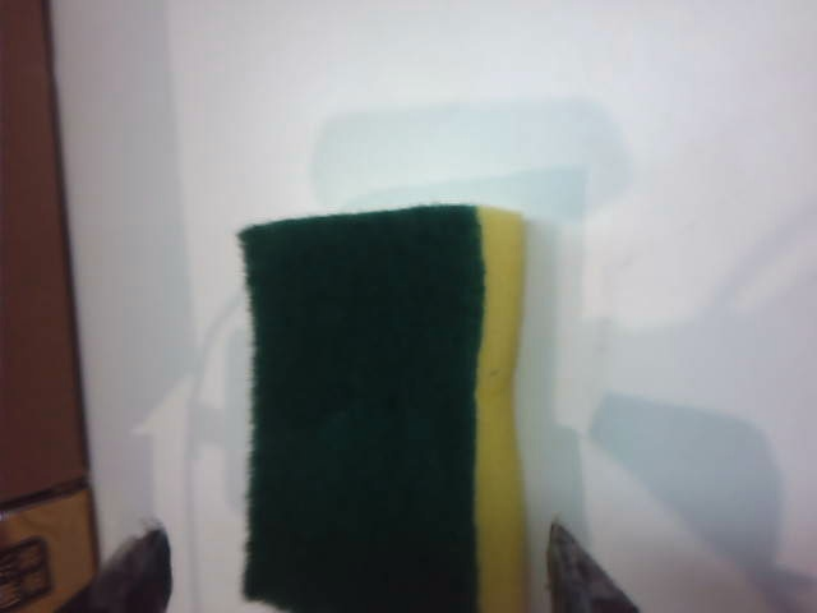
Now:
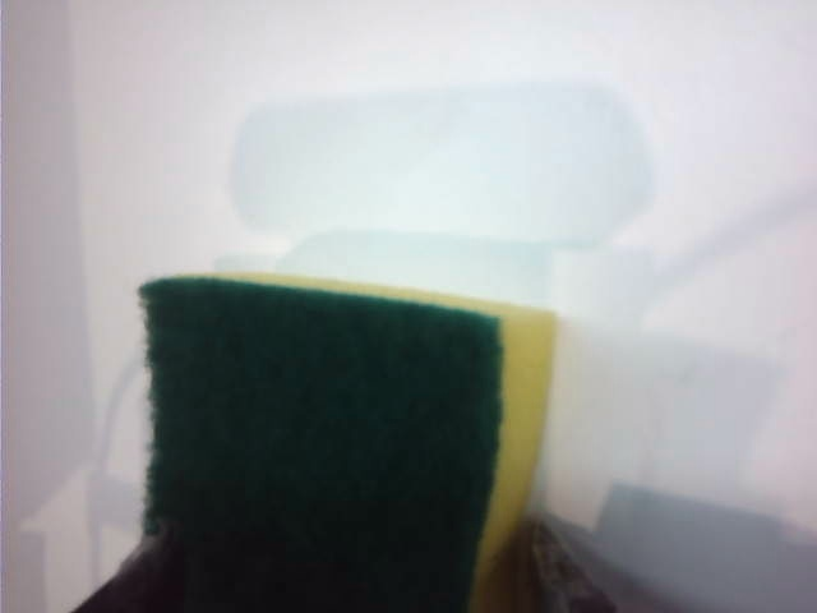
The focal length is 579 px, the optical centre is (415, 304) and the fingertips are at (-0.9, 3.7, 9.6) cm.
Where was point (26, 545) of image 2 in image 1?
[137, 444]
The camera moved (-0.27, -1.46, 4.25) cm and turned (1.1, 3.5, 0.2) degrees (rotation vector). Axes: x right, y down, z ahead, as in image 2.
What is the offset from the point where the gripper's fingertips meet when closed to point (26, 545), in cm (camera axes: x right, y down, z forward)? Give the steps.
In image 1: (137, 444)
Lens distortion: small
With the camera's turn undone = (137, 444) rotated by (-1.1, -3.5, -0.2) degrees = (91, 462)
Disparity in y = 462 - 545 = -83 px
Pixels from centre = 462 - 304 = 158 px
Depth = (focal length * move down - pixels from centre * move ahead) / disparity = (579 * (-1.46) - 158 * 4.25) / (-83) = (-845.34 - 671.5) / (-83) = -1516.84 / (-83) = 18.3 cm
Right of the camera = (x - centre x) * depth / focal length = (26 - 415) * 18.3 / 579 = -12.3 cm
Down from the camera = (y - centre y) * depth / focal length = (545 - 304) * 18.3 / 579 = 7.6 cm
From the fingertips = (right, down, depth) - fingertips = (-12.3, 7.6, 18.3) - (-0.9, 3.7, 9.6) = (-11.4, 3.9, 8.7) cm
Between the fingers? no
